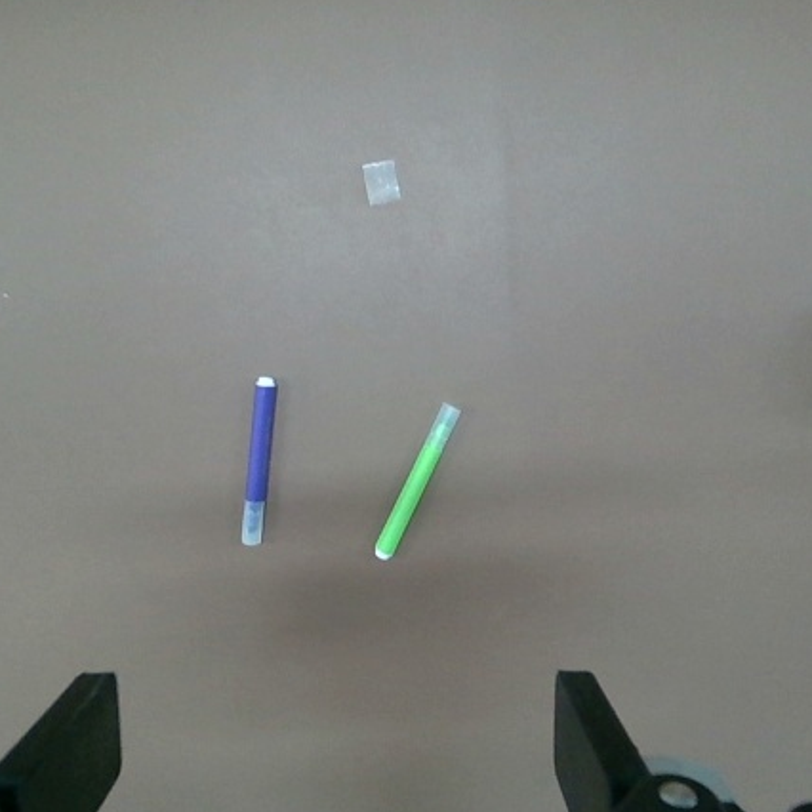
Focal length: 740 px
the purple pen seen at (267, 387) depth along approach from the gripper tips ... 40 cm
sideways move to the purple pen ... 8 cm left
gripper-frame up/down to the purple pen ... 4 cm up
